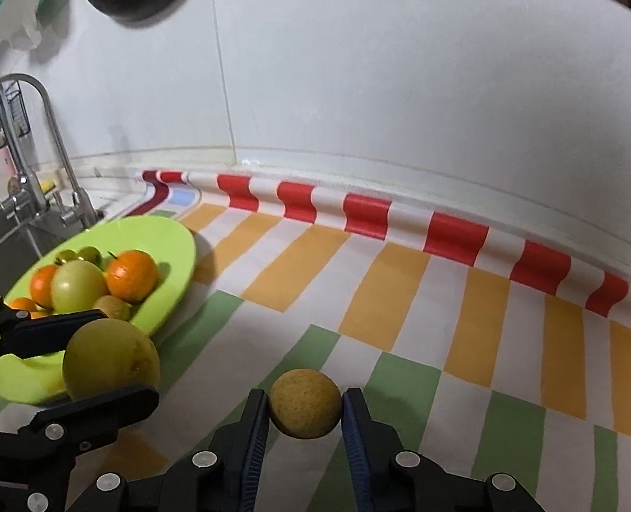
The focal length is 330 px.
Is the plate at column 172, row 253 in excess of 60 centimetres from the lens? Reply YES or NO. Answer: NO.
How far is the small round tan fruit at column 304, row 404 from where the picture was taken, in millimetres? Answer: 101 millimetres.
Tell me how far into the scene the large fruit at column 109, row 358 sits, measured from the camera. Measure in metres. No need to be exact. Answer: 0.11 metres.
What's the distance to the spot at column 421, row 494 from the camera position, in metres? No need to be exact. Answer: 0.06 metres.
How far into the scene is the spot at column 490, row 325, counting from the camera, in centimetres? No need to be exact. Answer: 19 centimetres.
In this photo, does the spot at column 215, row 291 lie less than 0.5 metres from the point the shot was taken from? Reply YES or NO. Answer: YES.
